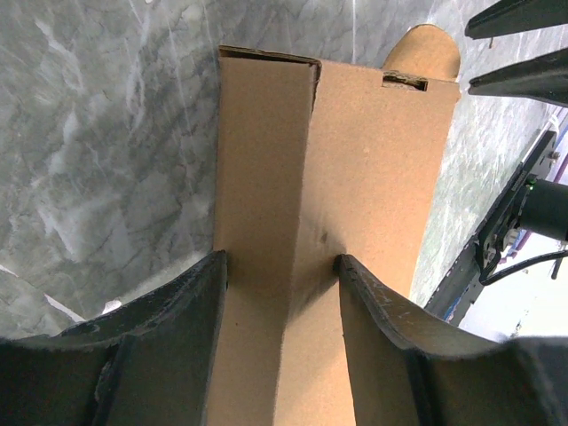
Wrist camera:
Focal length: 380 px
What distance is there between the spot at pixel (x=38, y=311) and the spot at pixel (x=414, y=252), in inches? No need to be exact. 6 inches
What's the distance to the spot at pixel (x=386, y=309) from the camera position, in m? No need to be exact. 0.09 metres
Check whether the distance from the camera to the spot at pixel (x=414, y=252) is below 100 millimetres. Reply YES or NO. NO
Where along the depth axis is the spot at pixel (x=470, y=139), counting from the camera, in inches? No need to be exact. 12 inches
